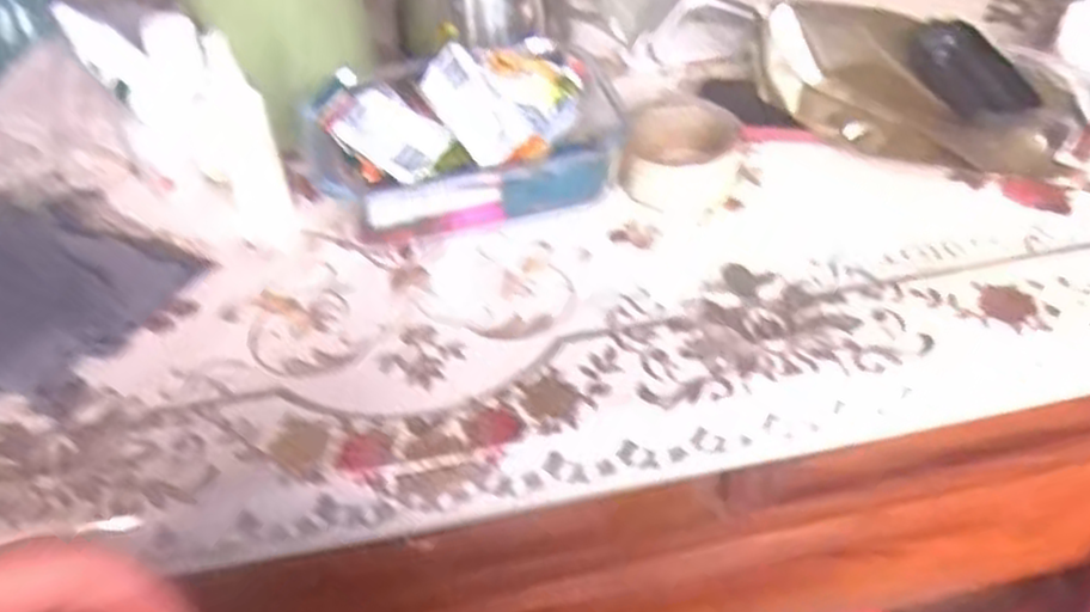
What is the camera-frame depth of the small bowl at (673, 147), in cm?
67.3
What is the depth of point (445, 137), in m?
0.599
